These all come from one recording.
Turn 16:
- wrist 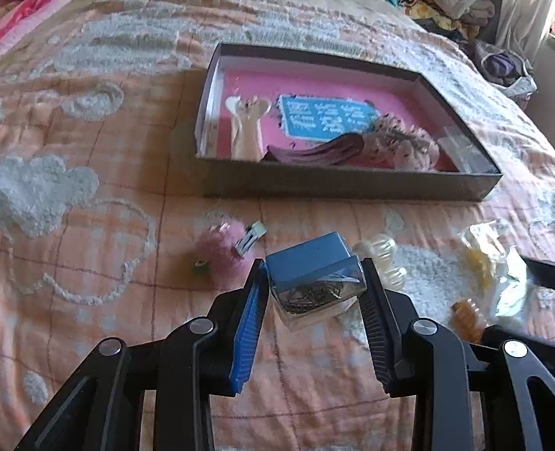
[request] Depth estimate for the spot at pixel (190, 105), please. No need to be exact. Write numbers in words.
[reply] Thirty centimetres
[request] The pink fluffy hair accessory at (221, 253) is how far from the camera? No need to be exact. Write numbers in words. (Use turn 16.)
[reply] Eighteen centimetres
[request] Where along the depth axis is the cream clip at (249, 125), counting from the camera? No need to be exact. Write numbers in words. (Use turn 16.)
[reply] Twenty-five centimetres
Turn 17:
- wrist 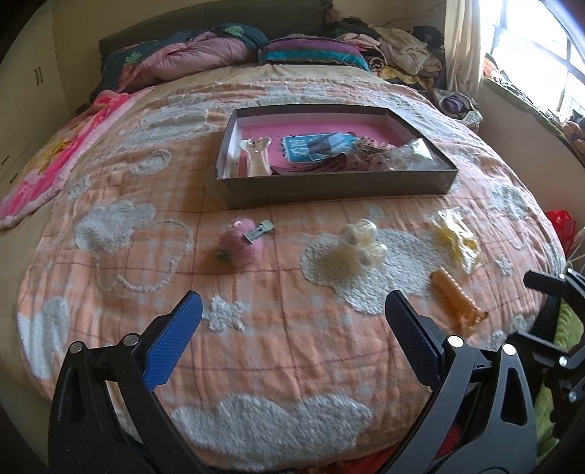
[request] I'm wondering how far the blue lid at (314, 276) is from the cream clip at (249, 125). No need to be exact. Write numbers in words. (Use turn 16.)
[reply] Eighteen centimetres
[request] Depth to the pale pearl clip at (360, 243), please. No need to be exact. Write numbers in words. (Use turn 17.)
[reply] Eighteen centimetres
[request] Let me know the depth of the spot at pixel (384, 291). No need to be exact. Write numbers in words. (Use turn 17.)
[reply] Eighteen centimetres
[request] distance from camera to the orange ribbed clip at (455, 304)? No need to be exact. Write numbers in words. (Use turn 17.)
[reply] Sixteen centimetres
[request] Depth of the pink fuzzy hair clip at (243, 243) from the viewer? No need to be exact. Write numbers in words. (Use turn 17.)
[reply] Seventeen centimetres
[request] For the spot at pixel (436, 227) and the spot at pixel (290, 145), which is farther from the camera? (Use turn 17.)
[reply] The spot at pixel (290, 145)
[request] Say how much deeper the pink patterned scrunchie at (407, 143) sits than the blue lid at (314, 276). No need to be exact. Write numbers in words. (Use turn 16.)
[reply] Seventeen centimetres
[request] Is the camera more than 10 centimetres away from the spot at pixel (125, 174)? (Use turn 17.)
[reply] Yes
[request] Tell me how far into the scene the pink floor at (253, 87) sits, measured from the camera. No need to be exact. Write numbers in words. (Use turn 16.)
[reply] Thirty-four centimetres
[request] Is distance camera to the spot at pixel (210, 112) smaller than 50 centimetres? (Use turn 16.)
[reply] Yes
